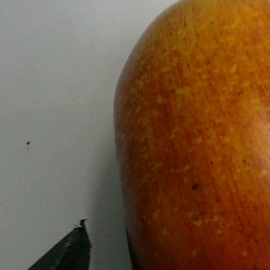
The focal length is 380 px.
(1) Find how much deeper pixel (x=35, y=147) is than pixel (x=135, y=152) in this image.
Solution: 2 in.
(2) What distance separates pixel (x=248, y=76) from the camera?
Solution: 3 in.
(3) At what distance from the camera does pixel (x=205, y=52) appear?
Solution: 3 in.
(4) Please tell me the depth of pixel (x=181, y=89) as seen from the camera.
Solution: 3 in.
